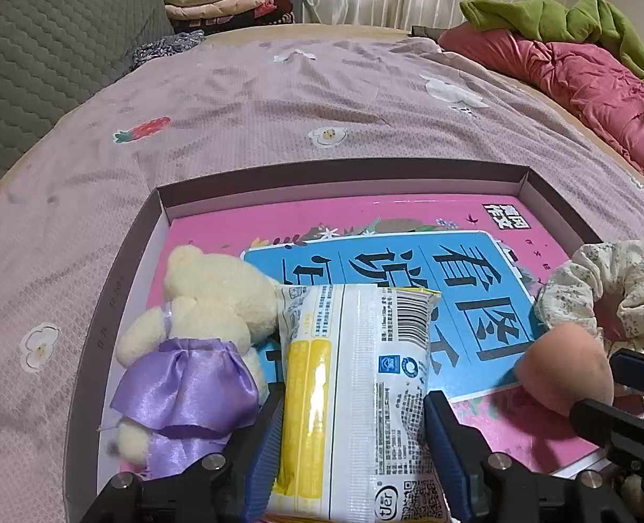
**Question:** The point at [387, 69] is how far from the camera?
(A) 234 mm (B) 475 mm
**Answer:** B

**Question:** How far into the scene is the point at [526, 282], counting from the camera?
(A) 763 mm (B) 84 mm (C) 175 mm (D) 365 mm
**Answer:** C

**Question:** Please identify which of the point at [481, 398] and the point at [278, 228] is nearest the camera.
(A) the point at [278, 228] (B) the point at [481, 398]
**Answer:** B

**Question:** distance from camera to the point at [289, 77]?
(A) 300 mm (B) 431 mm
**Answer:** B

